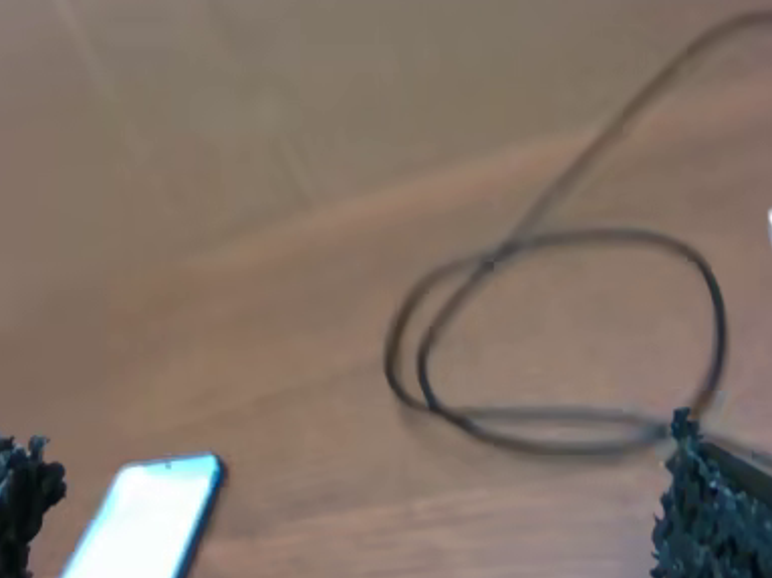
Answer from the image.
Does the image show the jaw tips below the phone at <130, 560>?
No.
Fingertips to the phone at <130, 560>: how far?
About 11.8 in from the phone at <130, 560>.
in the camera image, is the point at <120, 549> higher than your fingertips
No.
